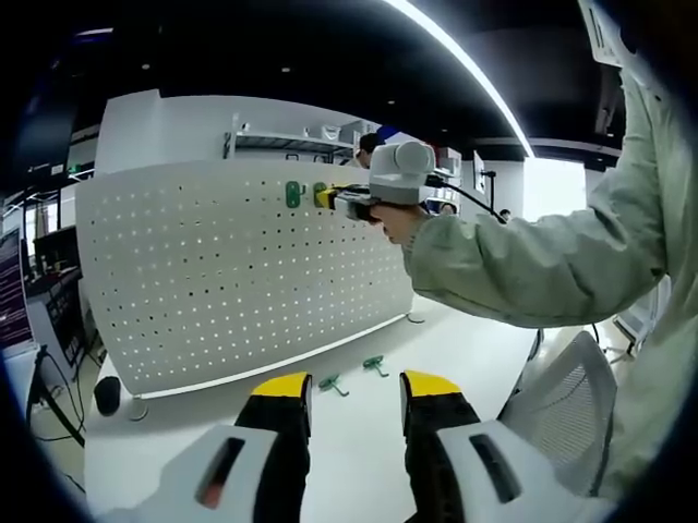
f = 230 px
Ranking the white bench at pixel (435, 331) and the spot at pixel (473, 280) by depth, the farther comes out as the white bench at pixel (435, 331).
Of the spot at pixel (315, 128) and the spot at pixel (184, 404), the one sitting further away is the spot at pixel (315, 128).
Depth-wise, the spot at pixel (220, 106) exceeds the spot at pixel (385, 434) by 169.0 centimetres.
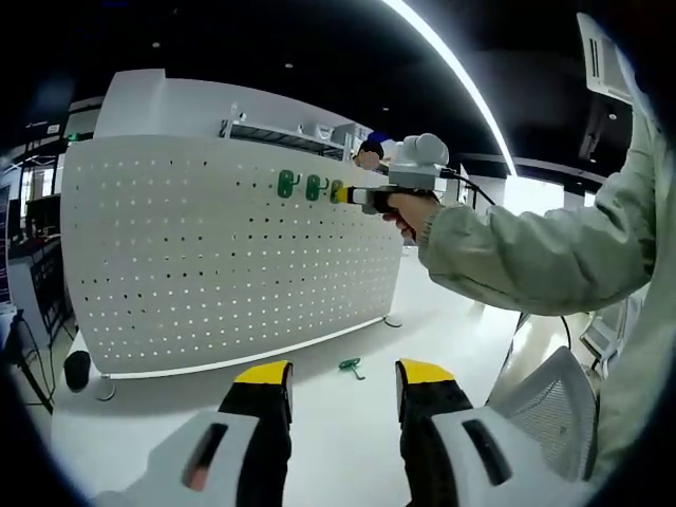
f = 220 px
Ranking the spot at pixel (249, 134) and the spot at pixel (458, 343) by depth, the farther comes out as the spot at pixel (249, 134).
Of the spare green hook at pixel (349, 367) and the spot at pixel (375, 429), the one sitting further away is the spare green hook at pixel (349, 367).
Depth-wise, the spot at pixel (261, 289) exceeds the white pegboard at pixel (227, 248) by 5.3 centimetres.
